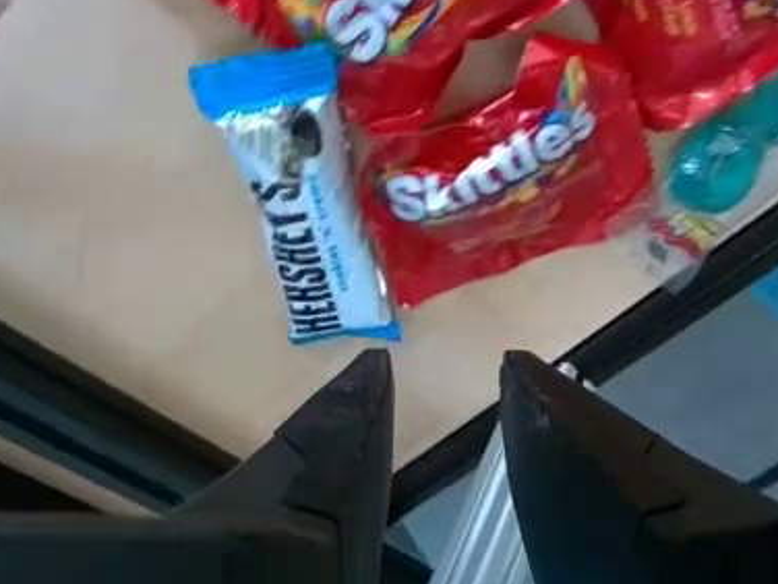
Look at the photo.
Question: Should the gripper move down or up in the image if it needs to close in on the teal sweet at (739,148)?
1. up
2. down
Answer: 1

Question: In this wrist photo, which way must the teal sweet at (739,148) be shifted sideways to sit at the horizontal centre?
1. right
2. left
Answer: 2

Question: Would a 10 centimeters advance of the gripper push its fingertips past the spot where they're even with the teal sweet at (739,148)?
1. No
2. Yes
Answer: 2

